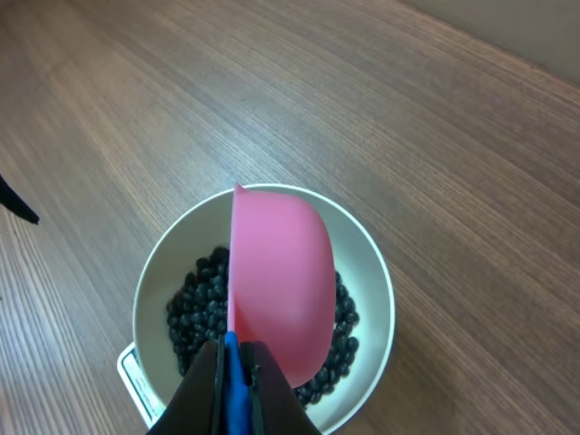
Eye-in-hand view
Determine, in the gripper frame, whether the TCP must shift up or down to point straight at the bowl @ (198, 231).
Down
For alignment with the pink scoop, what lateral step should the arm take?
Right by 0.014 metres
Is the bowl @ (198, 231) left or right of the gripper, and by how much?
Left by 0.030 metres
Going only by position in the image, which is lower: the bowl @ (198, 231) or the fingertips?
The fingertips
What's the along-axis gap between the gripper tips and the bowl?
Approximately 0.198 metres
